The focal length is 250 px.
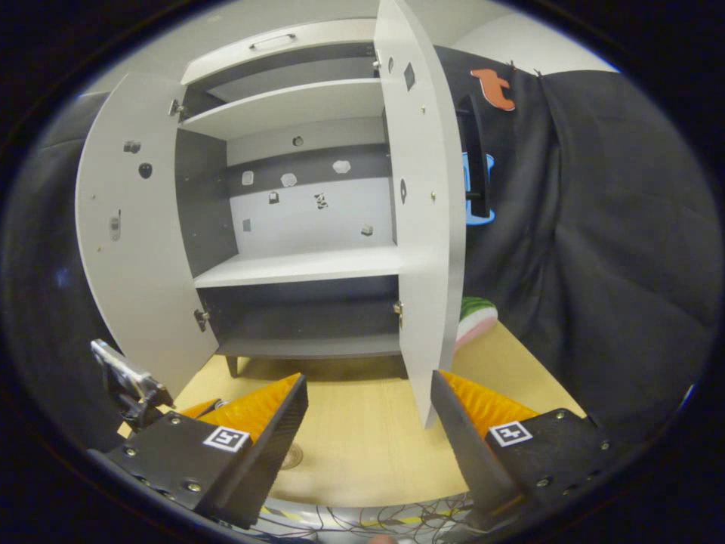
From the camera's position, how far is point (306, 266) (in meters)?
0.48

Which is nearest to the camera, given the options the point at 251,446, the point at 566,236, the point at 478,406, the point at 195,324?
the point at 251,446

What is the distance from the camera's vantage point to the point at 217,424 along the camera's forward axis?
0.240 feet

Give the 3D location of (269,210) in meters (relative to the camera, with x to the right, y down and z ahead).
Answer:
(-0.264, -0.201, 0.633)

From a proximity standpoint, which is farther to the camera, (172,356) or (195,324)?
(195,324)

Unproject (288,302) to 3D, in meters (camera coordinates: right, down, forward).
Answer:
(-0.236, 0.109, 0.731)

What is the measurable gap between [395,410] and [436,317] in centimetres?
35.9

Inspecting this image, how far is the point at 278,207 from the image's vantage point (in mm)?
631

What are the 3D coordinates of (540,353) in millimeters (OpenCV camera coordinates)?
(831, 423, 836)

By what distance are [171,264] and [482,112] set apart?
102.3 cm

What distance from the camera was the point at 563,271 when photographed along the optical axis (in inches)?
26.79

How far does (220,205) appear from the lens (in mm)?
573

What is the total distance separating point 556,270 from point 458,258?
2.820 ft

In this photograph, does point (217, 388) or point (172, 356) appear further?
point (217, 388)

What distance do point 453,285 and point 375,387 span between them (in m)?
0.44

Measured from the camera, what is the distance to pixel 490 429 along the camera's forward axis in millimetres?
66

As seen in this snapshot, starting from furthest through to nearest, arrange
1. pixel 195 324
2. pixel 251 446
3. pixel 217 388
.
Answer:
1. pixel 217 388
2. pixel 195 324
3. pixel 251 446

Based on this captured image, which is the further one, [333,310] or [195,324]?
[333,310]

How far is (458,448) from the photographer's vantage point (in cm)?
7.7

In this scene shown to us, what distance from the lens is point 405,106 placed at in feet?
0.75

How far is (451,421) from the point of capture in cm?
9.5

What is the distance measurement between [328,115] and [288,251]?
0.44 meters

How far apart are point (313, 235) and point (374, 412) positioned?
538 mm
